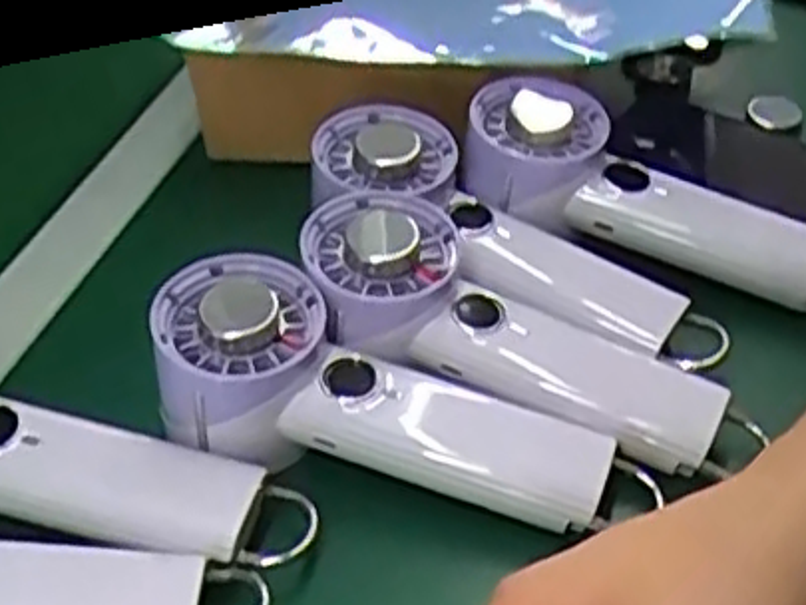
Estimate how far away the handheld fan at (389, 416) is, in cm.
41.9
